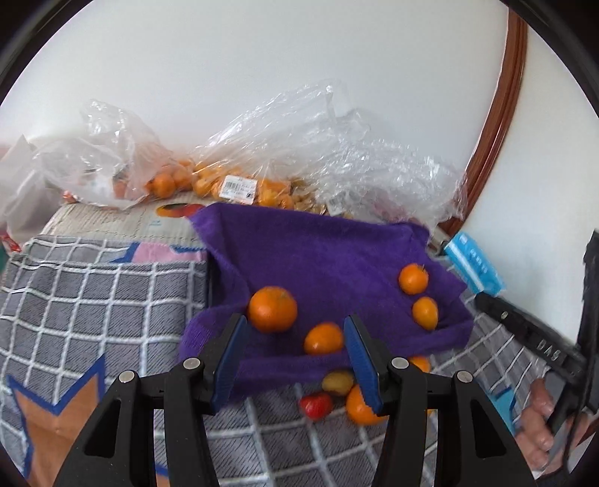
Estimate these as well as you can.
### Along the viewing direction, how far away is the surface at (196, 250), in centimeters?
Close to 24.7 centimeters.

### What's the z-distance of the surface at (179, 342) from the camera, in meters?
It's 0.157 meters away.

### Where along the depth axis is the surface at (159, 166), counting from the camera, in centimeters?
The camera is 27.0 centimeters from the surface at (159, 166).

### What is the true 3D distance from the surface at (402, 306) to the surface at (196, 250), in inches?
Looks like 10.2 inches.

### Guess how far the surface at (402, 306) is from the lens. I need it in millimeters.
266 millimeters, roughly.

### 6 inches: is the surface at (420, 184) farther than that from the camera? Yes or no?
yes

